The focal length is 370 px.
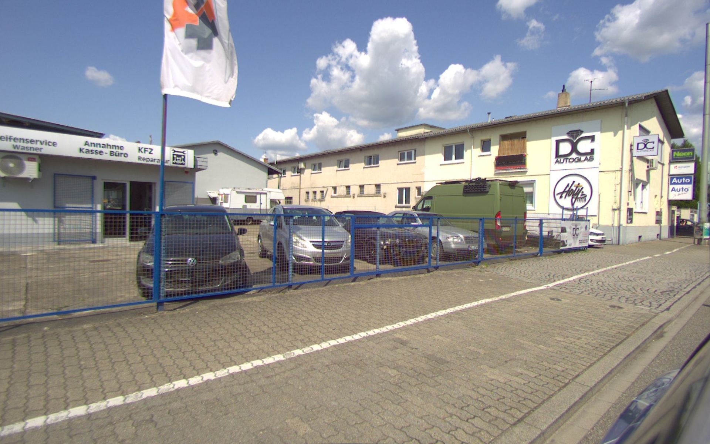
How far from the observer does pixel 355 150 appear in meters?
35.4

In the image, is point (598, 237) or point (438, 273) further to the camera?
point (598, 237)

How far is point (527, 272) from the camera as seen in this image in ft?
29.6

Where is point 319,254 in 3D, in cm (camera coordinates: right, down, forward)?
(-64, 74, 763)

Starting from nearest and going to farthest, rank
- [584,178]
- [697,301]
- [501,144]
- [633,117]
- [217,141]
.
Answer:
[697,301] < [633,117] < [584,178] < [501,144] < [217,141]

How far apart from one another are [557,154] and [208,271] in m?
21.8

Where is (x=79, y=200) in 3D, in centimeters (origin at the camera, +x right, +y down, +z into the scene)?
(-866, -52, 1174)

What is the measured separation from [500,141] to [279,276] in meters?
21.2

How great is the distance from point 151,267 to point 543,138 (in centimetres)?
2310

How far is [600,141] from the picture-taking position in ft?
65.2

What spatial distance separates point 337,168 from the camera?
123ft

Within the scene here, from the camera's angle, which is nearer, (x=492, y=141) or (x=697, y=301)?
(x=697, y=301)

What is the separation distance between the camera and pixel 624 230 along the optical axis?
18980 millimetres

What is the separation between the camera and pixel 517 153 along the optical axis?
907 inches

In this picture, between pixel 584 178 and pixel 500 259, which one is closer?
pixel 500 259

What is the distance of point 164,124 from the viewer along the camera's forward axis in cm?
478

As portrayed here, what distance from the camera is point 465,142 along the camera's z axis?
26267 millimetres

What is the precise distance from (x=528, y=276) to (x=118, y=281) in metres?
8.67

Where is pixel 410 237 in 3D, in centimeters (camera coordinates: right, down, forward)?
(131, 41, 804)

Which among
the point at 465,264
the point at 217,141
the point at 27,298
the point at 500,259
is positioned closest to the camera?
the point at 27,298

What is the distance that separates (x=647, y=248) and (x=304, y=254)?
56.5 ft

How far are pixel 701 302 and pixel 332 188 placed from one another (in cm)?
3284

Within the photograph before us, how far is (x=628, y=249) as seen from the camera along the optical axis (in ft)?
53.1
